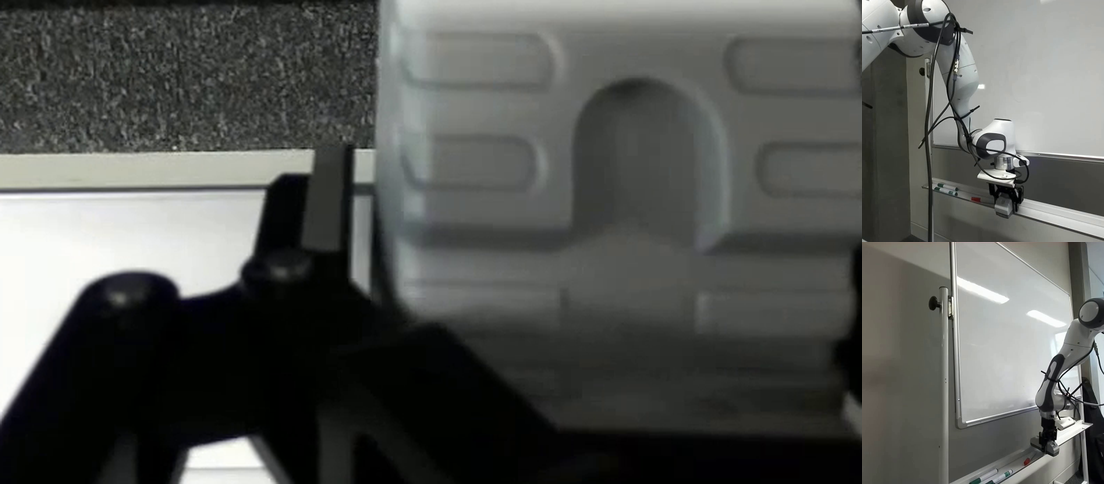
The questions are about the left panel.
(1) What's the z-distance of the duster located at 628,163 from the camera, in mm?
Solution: approx. 136 millimetres
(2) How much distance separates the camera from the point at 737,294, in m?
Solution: approx. 0.138 metres
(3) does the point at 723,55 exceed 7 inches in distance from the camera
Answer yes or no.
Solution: no
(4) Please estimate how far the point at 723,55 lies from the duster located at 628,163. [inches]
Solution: approx. 0.7 inches
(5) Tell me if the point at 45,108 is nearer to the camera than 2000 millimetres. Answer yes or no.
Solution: yes
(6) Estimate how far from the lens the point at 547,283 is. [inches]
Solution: approx. 5.3 inches
